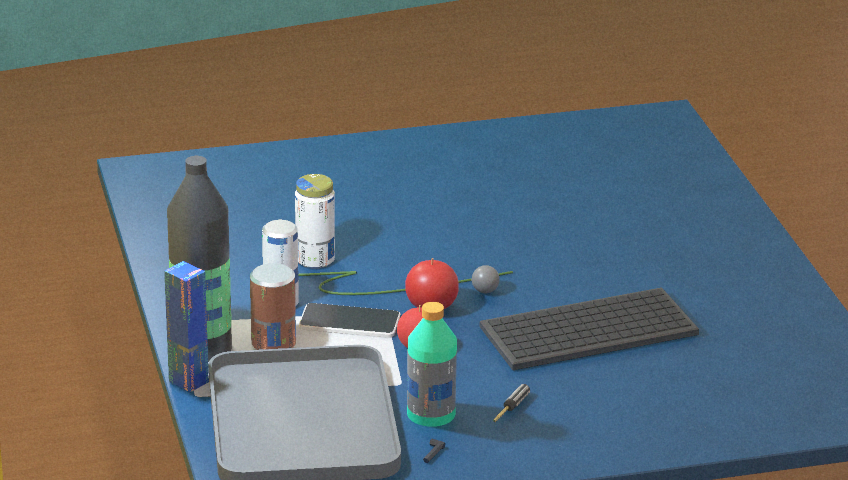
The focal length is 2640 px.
**I'd like the distance from the camera to the jar @ 315,220. Use m. No need to be exact. Answer in JSON.**
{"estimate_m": 4.1}

**I'd like the distance from the camera to the tray @ 303,414. Use m. No need to be exact. Answer in JSON.**
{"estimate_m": 3.7}

**How far from the camera would you say the surface at 365,323 is? Use m. No need to be exact. Answer in JSON.**
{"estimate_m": 3.9}

